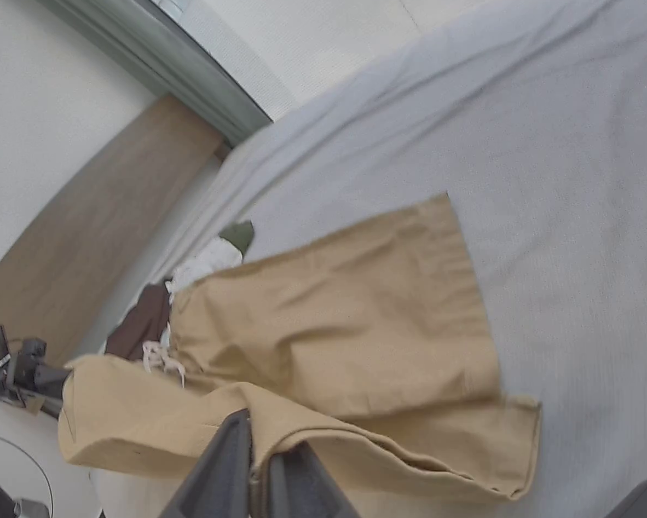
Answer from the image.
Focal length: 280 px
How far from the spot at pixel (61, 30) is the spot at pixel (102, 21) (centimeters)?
27.4 centimeters
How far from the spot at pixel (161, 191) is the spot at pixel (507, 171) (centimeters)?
120.2 centimeters
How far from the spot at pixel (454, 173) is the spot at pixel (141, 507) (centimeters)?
61.0 centimeters
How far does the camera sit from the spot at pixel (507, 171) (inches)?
11.3 inches
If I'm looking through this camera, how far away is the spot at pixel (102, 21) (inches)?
31.9 inches
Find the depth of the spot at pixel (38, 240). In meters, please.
0.671 meters
